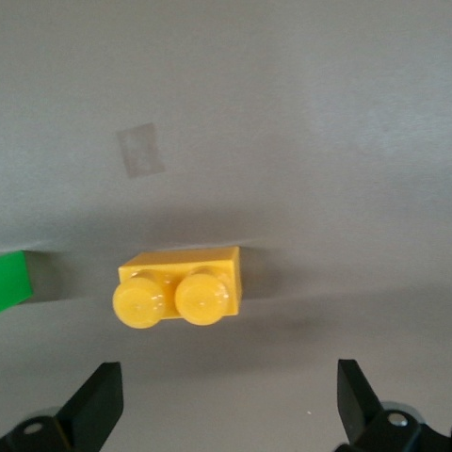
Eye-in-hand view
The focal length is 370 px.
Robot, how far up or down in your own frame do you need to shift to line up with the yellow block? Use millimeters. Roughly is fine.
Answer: up: 34 mm
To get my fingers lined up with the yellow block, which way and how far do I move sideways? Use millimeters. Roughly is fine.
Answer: left: 21 mm
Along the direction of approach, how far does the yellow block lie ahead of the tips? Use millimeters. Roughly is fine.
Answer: 16 mm
